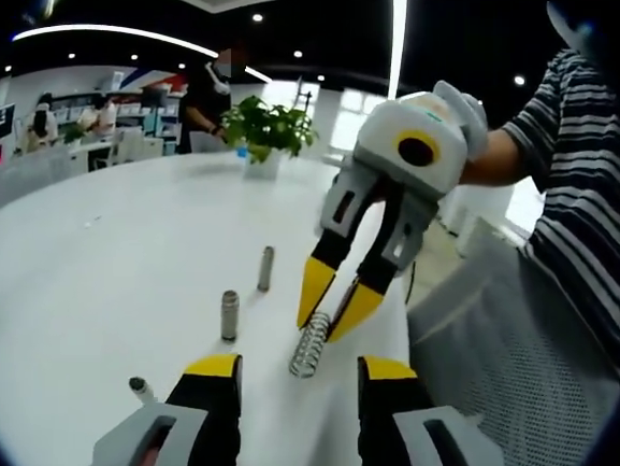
1. Let me know the depth of the spot at <239, 110>. Reply in plain English.
Looks like 79.4 cm.
2. Let me know the depth of the spot at <362, 347>. Reply in plain English.
Looks like 22.0 cm.
3. Let me know the depth of the spot at <316, 386>. Reply in plain English.
Looks like 16.6 cm.
4. Let me know the depth of the spot at <429, 163>. Reply in plain English.
Looks like 12.4 cm.
5. Let me know the depth of the spot at <379, 74>. Reply in plain English.
Looks like 350.8 cm.
6. Let me know the depth of the spot at <459, 351>. Reply in plain English.
Looks like 18.9 cm.
7. At what distance from the camera does the spot at <421, 189> appear? Reply in plain English.
Depth: 15.5 cm.
